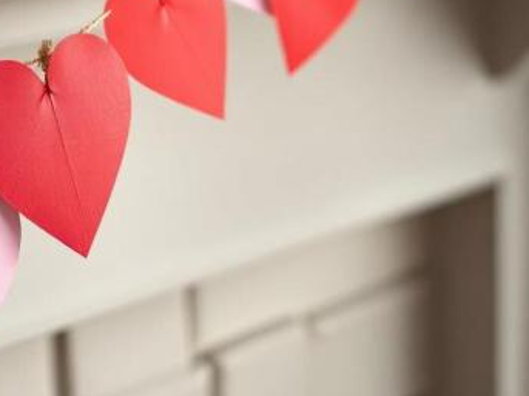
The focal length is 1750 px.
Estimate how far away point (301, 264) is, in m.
1.42
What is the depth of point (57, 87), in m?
0.99
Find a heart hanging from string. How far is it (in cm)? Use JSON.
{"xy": [53, 136], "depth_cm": 98.9}
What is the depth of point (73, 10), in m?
1.10
